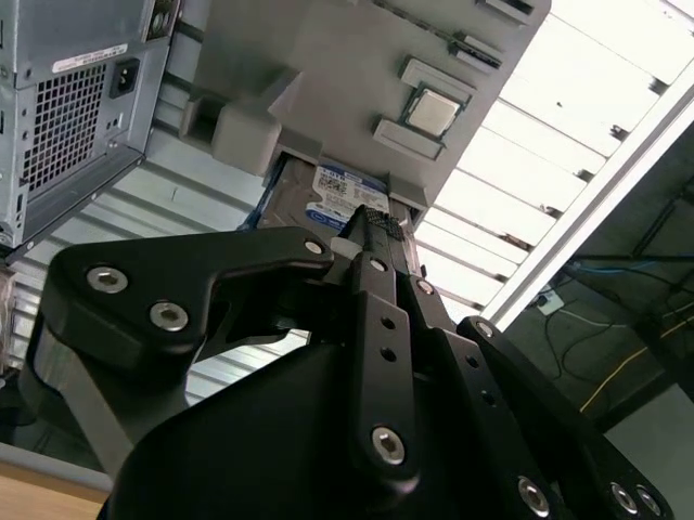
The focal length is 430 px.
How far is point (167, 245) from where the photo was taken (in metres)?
0.087

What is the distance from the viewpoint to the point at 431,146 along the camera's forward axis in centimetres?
34.1

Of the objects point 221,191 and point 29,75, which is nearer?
point 29,75

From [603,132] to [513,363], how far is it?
319mm

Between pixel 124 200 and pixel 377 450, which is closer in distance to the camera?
pixel 377 450

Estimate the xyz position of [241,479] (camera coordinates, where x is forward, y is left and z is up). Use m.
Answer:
(0.056, 0.014, -0.029)

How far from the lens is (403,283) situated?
5.11 inches

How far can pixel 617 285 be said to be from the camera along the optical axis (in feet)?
4.487

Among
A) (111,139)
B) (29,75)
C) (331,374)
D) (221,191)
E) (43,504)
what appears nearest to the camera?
(331,374)

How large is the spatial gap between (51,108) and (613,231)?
1.439m

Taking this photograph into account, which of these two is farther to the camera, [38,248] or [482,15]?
[38,248]

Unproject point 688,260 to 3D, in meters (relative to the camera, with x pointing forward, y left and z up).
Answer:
(1.172, -0.946, -0.007)

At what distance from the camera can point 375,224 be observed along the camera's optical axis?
15.5 cm

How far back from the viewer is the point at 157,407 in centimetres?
6.8

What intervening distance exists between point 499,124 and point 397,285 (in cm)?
26.5

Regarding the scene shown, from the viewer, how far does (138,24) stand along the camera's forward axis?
254 millimetres

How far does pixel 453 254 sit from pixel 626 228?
114.8cm

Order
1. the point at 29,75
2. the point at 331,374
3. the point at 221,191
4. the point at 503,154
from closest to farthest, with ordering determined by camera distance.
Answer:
the point at 331,374 < the point at 29,75 < the point at 503,154 < the point at 221,191

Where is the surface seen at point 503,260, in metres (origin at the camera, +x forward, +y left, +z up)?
(0.414, -0.153, -0.002)

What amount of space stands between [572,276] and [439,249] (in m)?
1.137

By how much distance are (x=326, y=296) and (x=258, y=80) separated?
265 millimetres

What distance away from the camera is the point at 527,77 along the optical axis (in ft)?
1.067

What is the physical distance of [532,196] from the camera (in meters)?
0.378
